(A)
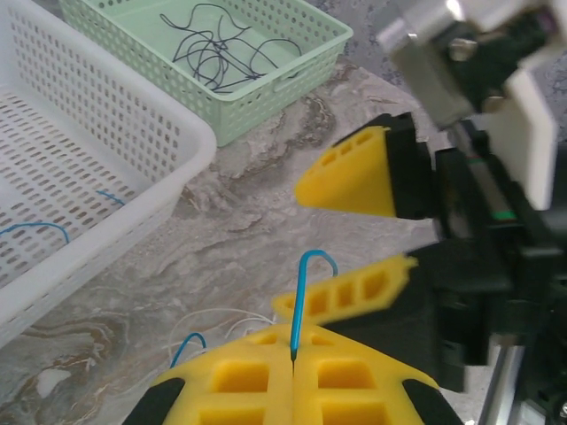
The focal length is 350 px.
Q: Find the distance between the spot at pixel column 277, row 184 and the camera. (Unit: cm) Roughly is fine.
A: 41
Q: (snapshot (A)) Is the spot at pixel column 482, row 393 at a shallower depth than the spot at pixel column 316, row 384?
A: No.
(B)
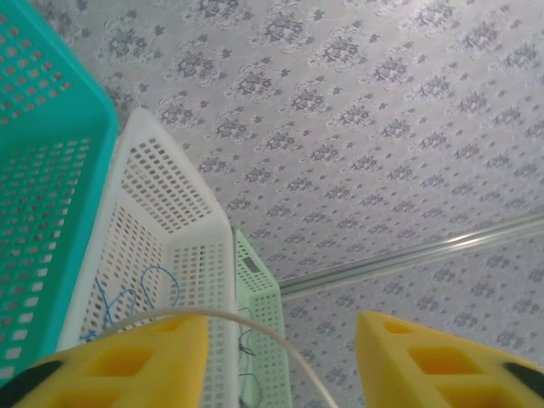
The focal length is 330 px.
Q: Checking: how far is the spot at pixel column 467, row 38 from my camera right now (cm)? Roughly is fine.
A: 47
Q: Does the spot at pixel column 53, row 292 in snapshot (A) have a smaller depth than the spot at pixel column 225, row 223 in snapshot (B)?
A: Yes.
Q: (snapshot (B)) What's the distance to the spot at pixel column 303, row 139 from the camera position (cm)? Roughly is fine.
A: 57
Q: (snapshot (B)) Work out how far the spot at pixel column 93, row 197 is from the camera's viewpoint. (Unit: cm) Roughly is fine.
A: 27
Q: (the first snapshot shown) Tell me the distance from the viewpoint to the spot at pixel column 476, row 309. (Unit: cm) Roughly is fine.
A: 10
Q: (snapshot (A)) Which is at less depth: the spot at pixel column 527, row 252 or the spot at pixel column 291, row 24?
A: spot at pixel column 527, row 252
